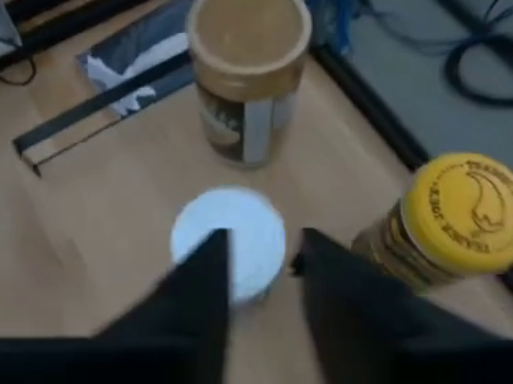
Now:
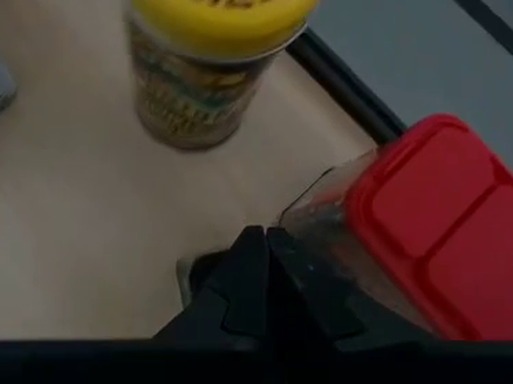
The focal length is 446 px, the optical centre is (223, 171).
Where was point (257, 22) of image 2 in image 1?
[490, 259]
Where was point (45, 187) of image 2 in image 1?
[285, 309]
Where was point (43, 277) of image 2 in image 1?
[276, 375]
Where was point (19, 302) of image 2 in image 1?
out of view
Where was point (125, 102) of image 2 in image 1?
hidden
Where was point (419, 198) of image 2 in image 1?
out of view
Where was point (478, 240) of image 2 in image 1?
out of view
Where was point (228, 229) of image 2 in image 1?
hidden
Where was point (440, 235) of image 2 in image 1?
out of view
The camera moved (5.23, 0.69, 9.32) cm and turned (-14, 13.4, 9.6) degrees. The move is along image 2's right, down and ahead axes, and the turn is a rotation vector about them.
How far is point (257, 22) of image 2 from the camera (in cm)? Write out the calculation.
Match in image 1: (490, 259)
Lens distortion: small
Without the rotation = (490, 259) rotated by (14, -13.4, -9.6) degrees = (363, 113)
Parallax in x = 363 - 257 = 106 px
Pixels from centre = 363 - 223 = 140 px
Depth = (focal length · move right - pixels from centre · move ahead) / parallax = (446 · 5.23 - 140 · 9.32) / 106 = (2332.58 - 1304.8) / 106 = 1027.78 / 106 = 9.7 cm
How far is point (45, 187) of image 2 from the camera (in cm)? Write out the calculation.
Match in image 1: (285, 309)
Lens distortion: small
Without the rotation = (285, 309) rotated by (14, -13.4, -9.6) degrees = (192, 192)
Parallax in x = 192 - 45 = 147 px
Pixels from centre = 192 - 223 = -31 px
Depth = (focal length · move right - pixels from centre · move ahead) / parallax = (446 · 5.23 - (-31) · 9.32) / 147 = (2332.58 - (-288.92)) / 147 = 2621.5 / 147 = 17.8 cm
